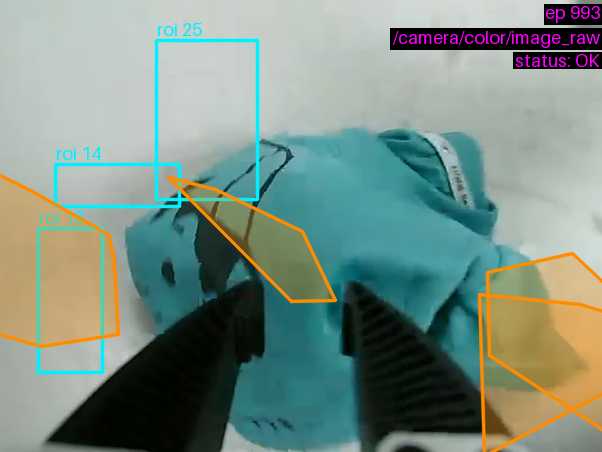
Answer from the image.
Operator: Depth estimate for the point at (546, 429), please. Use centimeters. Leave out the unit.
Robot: 27.0
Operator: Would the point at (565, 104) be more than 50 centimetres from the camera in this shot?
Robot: no
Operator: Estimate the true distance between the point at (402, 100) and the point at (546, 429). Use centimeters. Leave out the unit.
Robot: 19.0
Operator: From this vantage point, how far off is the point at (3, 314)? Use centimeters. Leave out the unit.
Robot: 29.0
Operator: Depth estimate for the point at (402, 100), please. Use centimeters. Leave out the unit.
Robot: 27.1
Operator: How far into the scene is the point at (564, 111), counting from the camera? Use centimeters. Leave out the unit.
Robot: 26.4
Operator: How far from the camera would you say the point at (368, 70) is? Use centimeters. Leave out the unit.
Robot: 27.3
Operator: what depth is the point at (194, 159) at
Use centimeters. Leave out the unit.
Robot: 28.1
